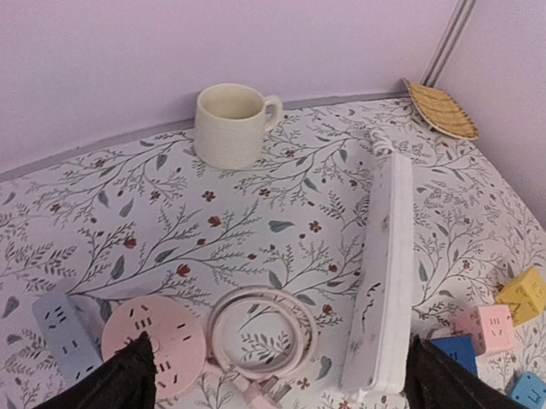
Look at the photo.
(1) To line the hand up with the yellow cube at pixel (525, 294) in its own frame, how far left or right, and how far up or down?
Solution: In gripper coordinates, pointing the fingers straight at the yellow cube at pixel (525, 294) calls for a shift of 0.337m to the right and 0.159m down.
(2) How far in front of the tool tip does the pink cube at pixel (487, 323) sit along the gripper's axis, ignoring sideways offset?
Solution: 0.131m in the pointing direction.
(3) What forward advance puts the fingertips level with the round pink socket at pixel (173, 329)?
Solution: Looks like 0.119m.
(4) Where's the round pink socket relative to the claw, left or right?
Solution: Left for the round pink socket.
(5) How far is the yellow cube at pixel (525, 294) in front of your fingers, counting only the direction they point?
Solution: 0.171m from the fingertips.
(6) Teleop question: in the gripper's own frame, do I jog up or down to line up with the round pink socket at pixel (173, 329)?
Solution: In the gripper frame, pointing straight at the round pink socket at pixel (173, 329) requires the gripper to move down.
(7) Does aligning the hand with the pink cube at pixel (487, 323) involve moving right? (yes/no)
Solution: yes
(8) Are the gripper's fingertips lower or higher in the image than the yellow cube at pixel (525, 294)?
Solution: In the image, the gripper's fingertips appear lower than the yellow cube at pixel (525, 294).
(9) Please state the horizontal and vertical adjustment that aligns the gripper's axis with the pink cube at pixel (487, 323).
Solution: Aligning the claw with the pink cube at pixel (487, 323) in the gripper's frame takes 0.236m to the right and 0.154m down.
